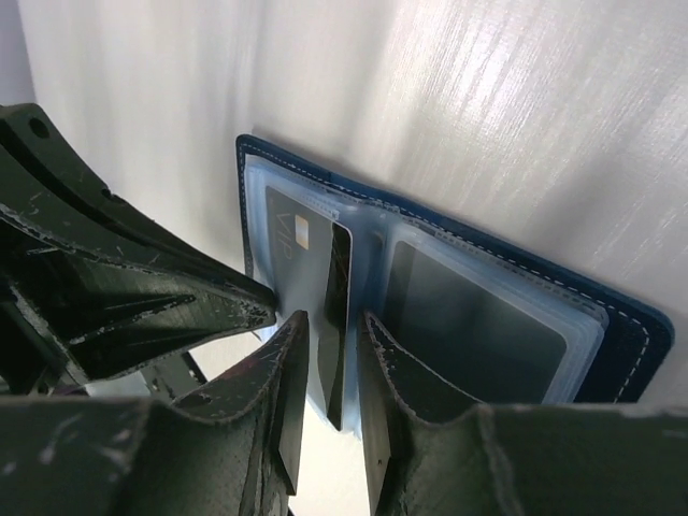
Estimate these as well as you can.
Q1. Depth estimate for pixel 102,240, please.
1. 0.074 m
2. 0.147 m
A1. 2. 0.147 m

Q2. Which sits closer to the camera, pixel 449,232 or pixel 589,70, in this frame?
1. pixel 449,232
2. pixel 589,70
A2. 2. pixel 589,70

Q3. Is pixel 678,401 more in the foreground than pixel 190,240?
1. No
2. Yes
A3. 2. Yes

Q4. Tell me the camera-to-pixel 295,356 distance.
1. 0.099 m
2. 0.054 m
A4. 1. 0.099 m

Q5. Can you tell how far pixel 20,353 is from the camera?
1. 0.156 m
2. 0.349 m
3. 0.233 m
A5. 1. 0.156 m

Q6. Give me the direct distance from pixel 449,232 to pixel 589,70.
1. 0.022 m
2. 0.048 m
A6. 2. 0.048 m

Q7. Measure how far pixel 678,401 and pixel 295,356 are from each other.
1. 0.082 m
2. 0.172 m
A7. 1. 0.082 m

